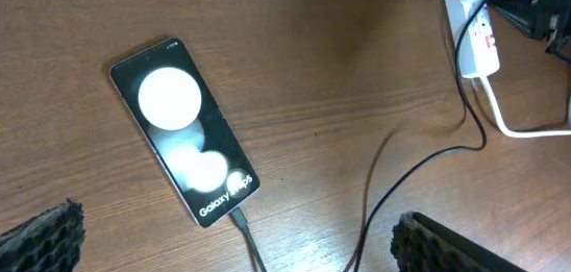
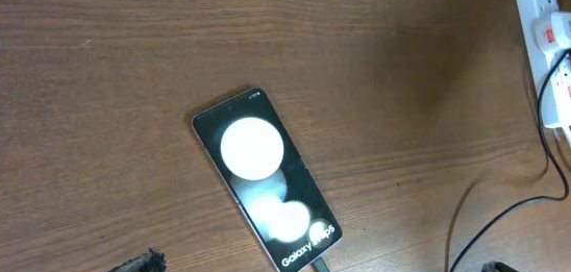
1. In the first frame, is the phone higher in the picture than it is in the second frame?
yes
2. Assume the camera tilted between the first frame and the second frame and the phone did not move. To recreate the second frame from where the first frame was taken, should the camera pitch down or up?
up
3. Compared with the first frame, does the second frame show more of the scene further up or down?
up
